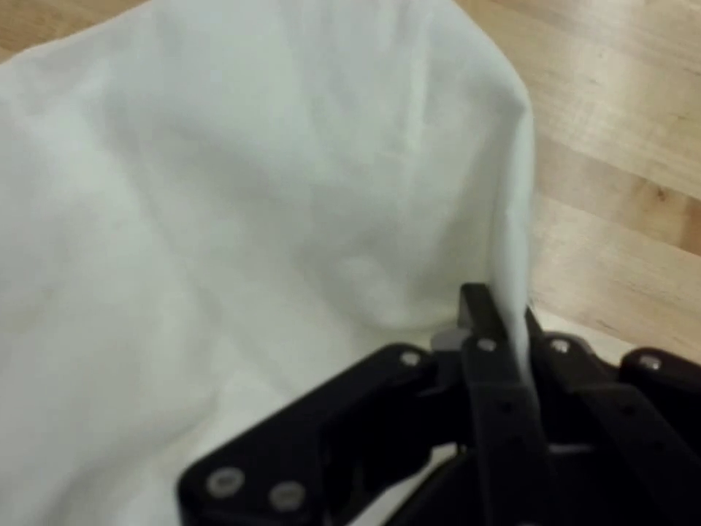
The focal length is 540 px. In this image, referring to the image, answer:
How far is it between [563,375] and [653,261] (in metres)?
0.178

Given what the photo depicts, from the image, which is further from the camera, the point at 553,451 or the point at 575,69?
the point at 575,69

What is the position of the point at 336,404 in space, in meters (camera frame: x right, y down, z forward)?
(-0.002, 0.027, 0.102)

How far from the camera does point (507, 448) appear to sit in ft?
0.273

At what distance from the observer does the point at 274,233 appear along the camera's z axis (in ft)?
0.720

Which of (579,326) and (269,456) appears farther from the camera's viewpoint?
(579,326)

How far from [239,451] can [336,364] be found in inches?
5.05

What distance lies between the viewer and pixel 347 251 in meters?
0.215

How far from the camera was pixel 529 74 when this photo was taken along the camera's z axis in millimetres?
253

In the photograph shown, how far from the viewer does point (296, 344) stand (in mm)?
222

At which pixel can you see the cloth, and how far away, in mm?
(185,220), 222 mm

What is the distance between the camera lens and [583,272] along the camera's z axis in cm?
25.5

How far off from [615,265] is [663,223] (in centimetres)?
3.2

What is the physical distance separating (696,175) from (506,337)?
0.619 feet

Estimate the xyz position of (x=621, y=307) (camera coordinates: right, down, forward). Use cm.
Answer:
(13.4, 2.2, 25.4)

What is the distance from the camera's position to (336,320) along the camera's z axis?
0.220m

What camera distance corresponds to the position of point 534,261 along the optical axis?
0.255m

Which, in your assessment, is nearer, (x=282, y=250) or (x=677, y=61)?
(x=282, y=250)
